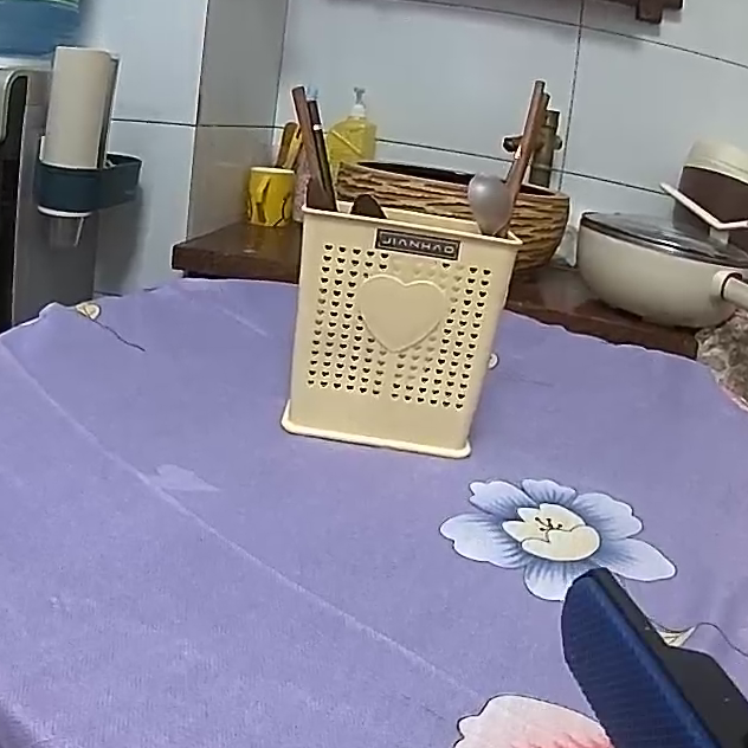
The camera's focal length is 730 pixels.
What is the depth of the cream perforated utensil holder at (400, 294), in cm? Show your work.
Actual size ≈ 13.0 cm
Edge pixels: (297, 313), (492, 343)
Size in the image = √((492 − 297)² + (343 − 313)²) = 197 px
Depth = focal length × actual size ÷ size in the image = 730 × 13.0 ÷ 197 = 48.2 cm
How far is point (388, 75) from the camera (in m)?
1.36
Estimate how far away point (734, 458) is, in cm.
49.4
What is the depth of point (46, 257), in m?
1.06
